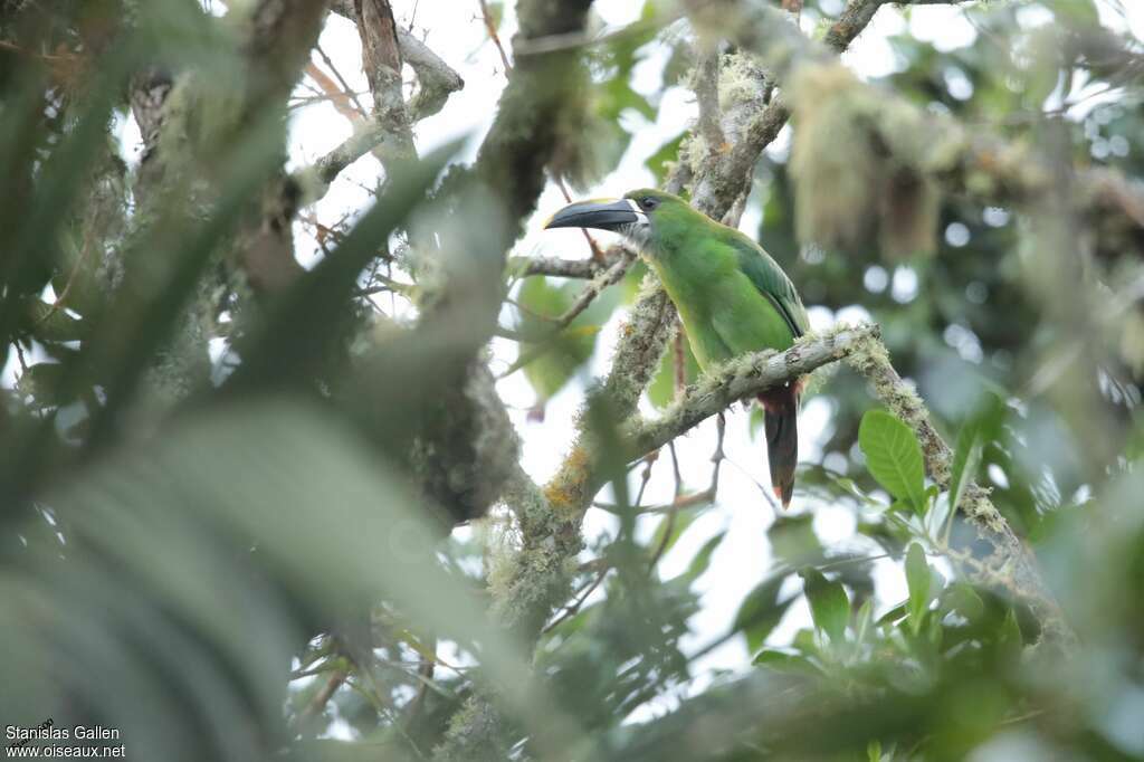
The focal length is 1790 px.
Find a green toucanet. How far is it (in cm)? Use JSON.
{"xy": [714, 295], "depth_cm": 136.7}
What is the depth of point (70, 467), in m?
0.657
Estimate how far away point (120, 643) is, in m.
0.638
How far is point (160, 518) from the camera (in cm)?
64.2
